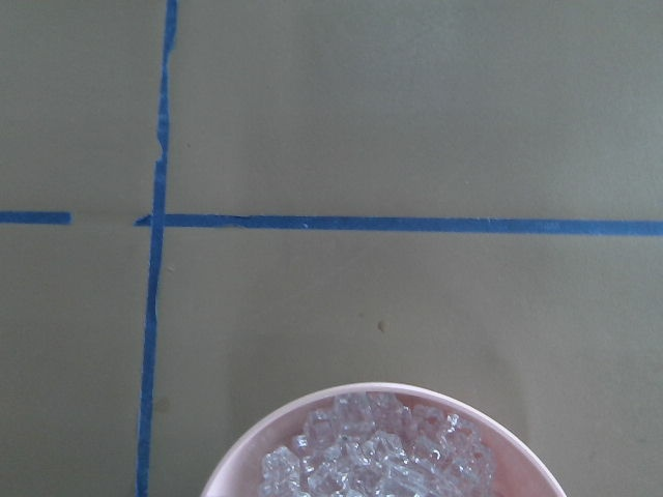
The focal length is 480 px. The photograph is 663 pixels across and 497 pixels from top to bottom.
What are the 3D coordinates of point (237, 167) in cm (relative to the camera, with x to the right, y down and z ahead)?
(-7.1, -5.9, 35.7)

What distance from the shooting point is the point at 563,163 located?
326 millimetres

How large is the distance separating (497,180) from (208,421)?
269 mm

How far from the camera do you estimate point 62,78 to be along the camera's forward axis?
1.249 feet

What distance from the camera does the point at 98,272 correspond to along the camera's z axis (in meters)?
0.368

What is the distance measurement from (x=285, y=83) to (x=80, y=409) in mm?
292

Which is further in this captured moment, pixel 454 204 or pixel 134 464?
pixel 134 464

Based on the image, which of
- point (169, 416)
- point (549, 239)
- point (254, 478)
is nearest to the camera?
point (254, 478)

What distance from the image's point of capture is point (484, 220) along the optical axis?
0.332 m

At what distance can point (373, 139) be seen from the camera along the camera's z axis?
0.344 metres

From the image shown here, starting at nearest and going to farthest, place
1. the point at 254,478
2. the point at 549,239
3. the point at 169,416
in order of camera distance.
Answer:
the point at 254,478, the point at 549,239, the point at 169,416

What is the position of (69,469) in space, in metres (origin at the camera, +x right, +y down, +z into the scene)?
(-0.200, 0.170, 0.363)

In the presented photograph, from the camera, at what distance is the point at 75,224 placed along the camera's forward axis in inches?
14.67

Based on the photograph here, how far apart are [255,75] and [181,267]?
15.5 cm

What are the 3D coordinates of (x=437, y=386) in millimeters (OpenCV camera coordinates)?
(72, 97, 331)

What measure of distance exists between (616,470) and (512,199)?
0.628ft

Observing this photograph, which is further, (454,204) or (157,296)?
(157,296)

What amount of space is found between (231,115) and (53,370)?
240 mm

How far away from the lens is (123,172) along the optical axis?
0.369 meters

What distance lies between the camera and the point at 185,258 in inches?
14.12

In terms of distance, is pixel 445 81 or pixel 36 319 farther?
pixel 36 319

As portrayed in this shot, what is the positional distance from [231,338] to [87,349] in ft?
0.378

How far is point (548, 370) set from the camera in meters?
0.321
